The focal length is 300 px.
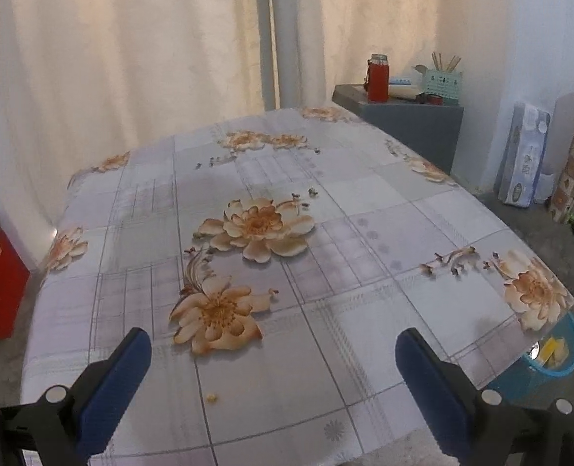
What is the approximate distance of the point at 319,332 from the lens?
0.233 metres

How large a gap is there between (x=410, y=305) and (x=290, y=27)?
1.004 m

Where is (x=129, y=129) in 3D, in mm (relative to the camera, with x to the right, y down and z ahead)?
(-572, -392, 954)

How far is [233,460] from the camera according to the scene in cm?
15.2

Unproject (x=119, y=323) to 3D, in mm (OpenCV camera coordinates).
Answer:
(-152, 82, 235)

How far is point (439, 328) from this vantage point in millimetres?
228

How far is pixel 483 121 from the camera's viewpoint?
3.624 ft

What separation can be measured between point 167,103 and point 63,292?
880 millimetres

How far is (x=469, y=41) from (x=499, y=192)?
741mm

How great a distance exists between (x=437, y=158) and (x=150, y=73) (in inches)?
47.57

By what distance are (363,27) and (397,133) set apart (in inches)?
19.76

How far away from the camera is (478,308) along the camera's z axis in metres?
0.237

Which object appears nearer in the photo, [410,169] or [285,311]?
[285,311]

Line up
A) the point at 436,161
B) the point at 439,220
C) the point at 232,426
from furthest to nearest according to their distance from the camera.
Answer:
the point at 436,161, the point at 439,220, the point at 232,426

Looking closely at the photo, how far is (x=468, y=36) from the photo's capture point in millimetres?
973

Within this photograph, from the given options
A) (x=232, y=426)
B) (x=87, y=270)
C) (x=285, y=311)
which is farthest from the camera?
(x=87, y=270)

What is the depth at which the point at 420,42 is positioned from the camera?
112.3 centimetres

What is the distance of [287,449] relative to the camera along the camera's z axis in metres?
0.160

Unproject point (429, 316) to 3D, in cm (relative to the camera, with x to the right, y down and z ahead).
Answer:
(12.7, 7.2, 23.8)

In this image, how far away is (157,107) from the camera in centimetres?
93.7

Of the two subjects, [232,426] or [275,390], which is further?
[275,390]

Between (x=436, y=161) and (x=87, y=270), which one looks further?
(x=436, y=161)
